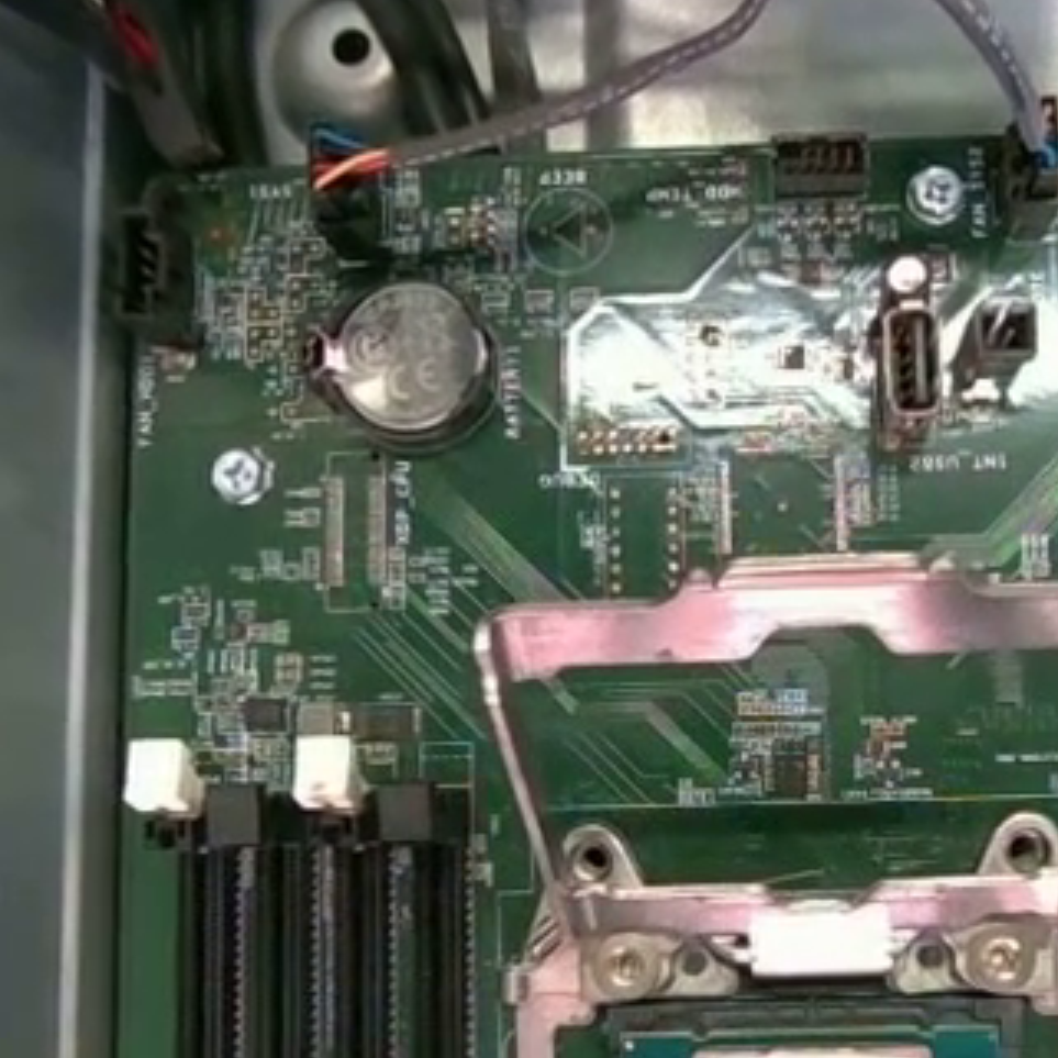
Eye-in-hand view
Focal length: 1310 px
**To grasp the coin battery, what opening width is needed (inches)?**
I'd estimate 1 in.

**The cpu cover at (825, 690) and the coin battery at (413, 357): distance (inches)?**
That's roughly 3 in.

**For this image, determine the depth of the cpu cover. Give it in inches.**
Its depth is about 7 in.

